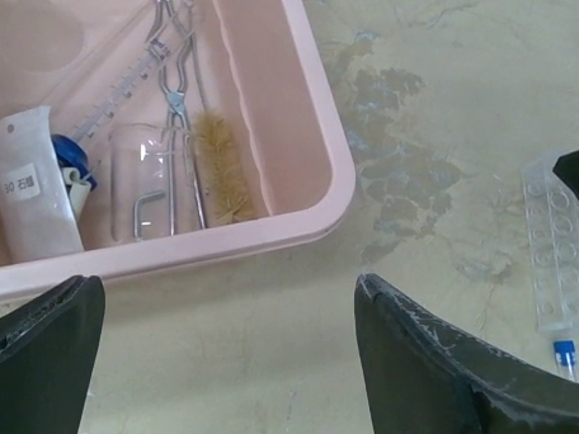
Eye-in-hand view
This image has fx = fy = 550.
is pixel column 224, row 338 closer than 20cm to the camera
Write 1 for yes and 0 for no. 0
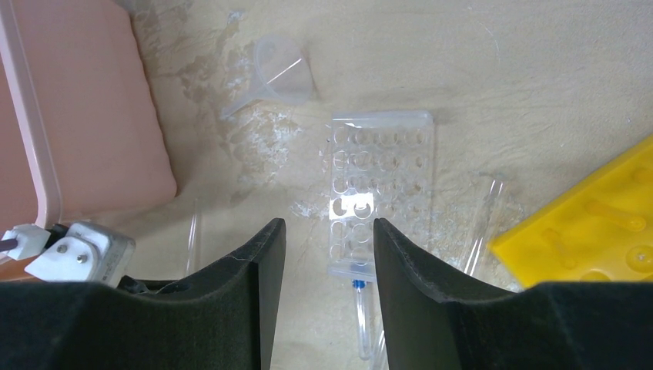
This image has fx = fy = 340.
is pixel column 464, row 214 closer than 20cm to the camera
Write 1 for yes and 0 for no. 0
